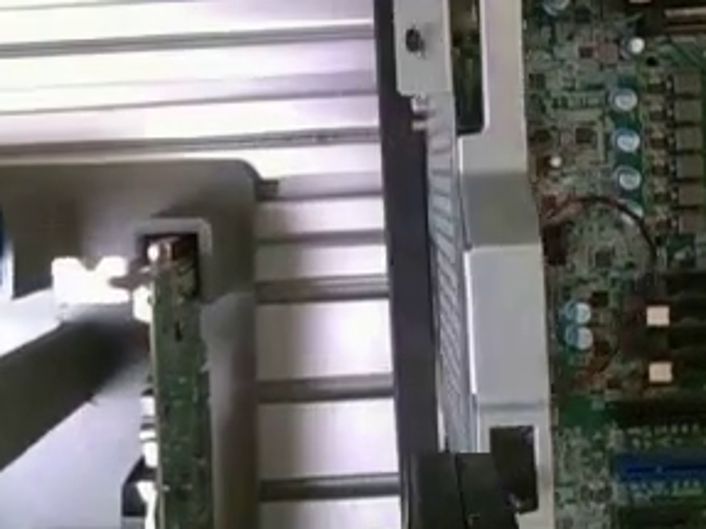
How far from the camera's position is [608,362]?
1.190 ft

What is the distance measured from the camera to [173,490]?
31.6 cm

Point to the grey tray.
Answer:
(124,232)

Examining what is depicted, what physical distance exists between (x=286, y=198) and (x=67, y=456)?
131 millimetres

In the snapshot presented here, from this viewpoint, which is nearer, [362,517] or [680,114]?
[680,114]

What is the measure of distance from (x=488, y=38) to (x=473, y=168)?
0.100ft

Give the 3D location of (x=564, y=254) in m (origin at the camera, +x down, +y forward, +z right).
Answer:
(-0.004, 0.359, 0.079)

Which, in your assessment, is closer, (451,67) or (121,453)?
(451,67)

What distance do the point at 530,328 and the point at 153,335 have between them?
13.2cm

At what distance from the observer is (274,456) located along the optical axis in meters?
0.39

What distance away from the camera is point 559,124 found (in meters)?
0.36

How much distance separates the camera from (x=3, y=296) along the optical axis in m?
0.34

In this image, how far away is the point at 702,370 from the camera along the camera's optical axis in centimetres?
36.2

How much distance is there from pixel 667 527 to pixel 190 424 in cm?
18.3

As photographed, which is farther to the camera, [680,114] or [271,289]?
[271,289]

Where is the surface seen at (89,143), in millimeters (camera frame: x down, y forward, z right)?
(-47, 380, -103)

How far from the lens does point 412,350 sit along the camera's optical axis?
0.37 meters

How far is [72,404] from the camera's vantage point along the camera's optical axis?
35.0 centimetres
